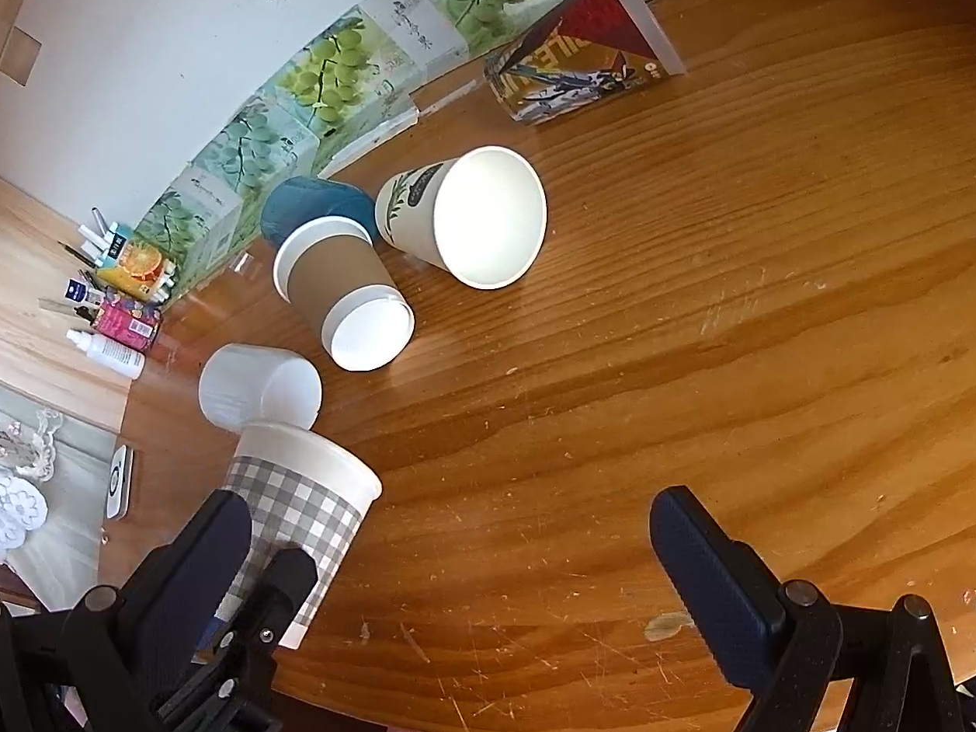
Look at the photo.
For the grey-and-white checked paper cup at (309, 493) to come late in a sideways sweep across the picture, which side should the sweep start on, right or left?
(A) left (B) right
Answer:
B
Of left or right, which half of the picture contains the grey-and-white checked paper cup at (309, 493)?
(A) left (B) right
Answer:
A
